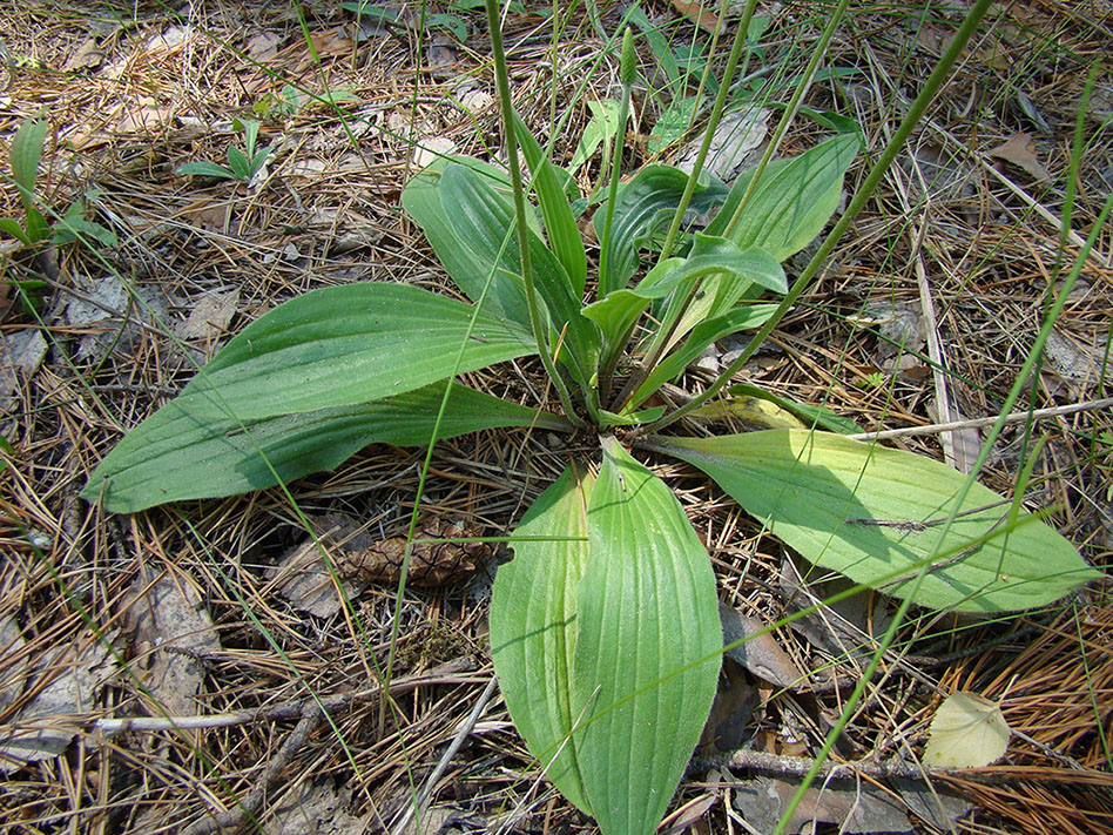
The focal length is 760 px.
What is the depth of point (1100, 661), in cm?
24.8
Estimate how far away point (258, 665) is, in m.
0.242
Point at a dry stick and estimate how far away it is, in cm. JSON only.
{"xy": [291, 708], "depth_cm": 23.1}
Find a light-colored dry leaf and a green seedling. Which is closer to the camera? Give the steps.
Light-colored dry leaf: at (170, 641), depth ~ 24.3 cm
Green seedling: at (235, 157), depth ~ 34.1 cm
Depths: 24.3 < 34.1
Closer to the camera: light-colored dry leaf
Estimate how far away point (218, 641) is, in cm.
24.6
